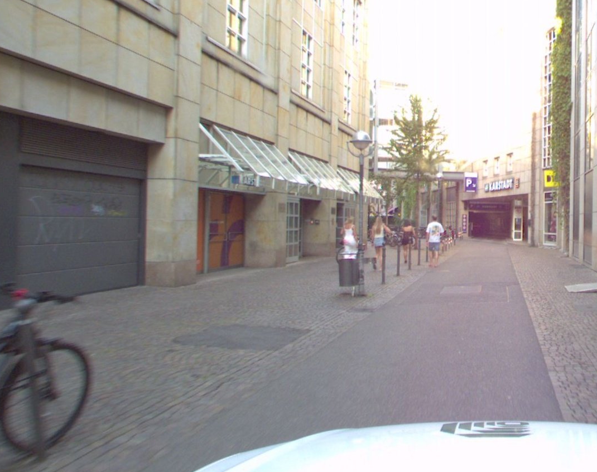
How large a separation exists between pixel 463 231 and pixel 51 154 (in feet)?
114

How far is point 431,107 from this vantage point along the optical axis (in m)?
28.7

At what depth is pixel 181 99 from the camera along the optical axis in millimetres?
13310

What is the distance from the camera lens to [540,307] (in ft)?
28.5

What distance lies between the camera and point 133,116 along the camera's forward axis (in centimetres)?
1229

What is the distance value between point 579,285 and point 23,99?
34.6 ft

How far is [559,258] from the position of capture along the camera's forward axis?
1968cm

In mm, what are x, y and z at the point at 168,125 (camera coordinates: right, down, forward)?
(-2578, -2381, 13234)

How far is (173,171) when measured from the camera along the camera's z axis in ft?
43.6

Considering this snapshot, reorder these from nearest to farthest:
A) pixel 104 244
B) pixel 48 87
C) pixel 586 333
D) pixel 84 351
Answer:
pixel 84 351
pixel 586 333
pixel 48 87
pixel 104 244

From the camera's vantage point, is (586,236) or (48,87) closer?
(48,87)

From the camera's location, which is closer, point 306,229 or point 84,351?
point 84,351

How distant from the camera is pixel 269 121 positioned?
57.7 ft

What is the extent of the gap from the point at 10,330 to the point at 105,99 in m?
8.33

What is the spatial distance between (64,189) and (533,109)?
1036 inches

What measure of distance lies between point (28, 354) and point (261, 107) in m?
13.6

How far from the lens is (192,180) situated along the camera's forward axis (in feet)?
45.2

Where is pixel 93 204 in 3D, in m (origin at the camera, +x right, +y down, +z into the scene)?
(-3.65, -0.63, 12.25)

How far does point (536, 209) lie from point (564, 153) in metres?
9.50

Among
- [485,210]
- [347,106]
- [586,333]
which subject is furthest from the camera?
[485,210]

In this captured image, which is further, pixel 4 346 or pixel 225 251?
pixel 225 251

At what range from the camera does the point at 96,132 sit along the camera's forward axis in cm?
1201

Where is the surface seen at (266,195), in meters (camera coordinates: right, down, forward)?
(-0.80, -1.27, 18.23)
